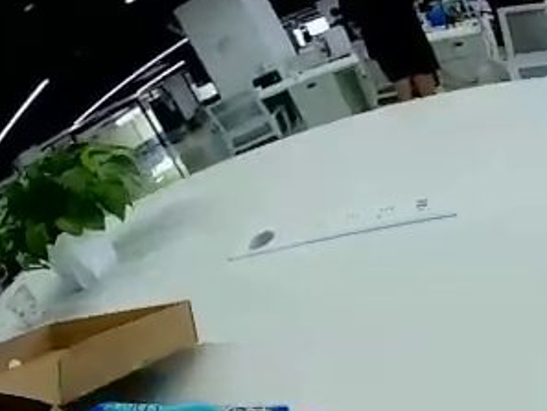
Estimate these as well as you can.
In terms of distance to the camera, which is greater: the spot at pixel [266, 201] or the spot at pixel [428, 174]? The spot at pixel [266, 201].
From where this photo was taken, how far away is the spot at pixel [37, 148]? ~5.878 metres.
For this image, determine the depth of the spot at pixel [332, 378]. ~0.251 metres.
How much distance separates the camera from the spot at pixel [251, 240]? ~0.538 metres.
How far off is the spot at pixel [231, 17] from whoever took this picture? ~5.166 metres.
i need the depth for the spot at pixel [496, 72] ~2.215 metres.
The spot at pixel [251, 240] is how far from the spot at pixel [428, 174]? ~0.256 metres.
